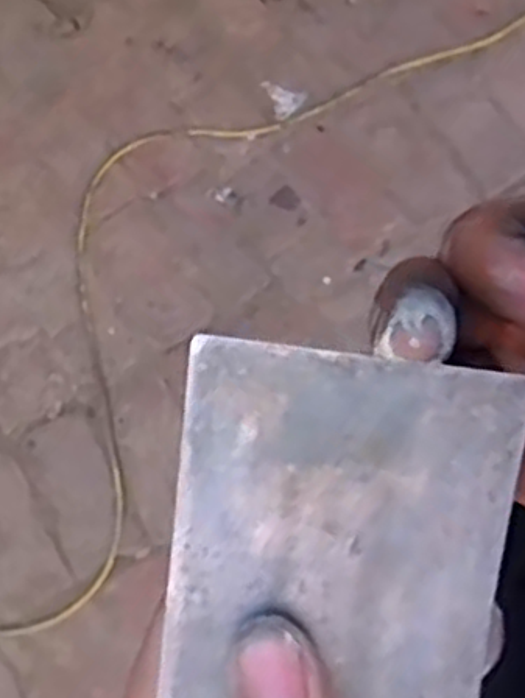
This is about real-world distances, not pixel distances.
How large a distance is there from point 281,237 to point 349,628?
131.3cm

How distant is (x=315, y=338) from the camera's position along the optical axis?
1519mm

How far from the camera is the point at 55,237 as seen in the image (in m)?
1.50

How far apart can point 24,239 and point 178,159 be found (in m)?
0.28

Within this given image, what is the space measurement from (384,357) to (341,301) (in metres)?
1.31

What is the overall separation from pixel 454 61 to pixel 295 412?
1459 millimetres

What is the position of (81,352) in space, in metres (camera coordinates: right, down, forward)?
(-0.274, 0.003, 1.466)

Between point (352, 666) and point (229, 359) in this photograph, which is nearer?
point (229, 359)

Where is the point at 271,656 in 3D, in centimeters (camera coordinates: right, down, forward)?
(0.2, 6.7, 22.5)

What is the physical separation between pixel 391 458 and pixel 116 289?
1303 millimetres

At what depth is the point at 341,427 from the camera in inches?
8.57

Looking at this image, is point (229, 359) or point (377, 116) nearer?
point (229, 359)

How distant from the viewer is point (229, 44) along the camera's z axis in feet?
5.13

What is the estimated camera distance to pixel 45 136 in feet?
4.98

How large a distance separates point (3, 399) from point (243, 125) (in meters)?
0.57

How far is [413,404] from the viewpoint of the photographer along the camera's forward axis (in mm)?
215

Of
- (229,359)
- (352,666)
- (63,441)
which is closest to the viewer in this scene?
(229,359)

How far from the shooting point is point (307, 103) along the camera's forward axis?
1544 mm

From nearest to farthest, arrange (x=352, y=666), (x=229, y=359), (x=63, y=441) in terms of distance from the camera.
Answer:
(x=229, y=359) < (x=352, y=666) < (x=63, y=441)

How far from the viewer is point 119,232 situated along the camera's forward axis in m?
1.51

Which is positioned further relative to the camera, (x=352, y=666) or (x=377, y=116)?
(x=377, y=116)

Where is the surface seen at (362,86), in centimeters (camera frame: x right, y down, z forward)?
(16.3, -42.9, 153.7)

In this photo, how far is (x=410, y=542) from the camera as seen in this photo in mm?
229
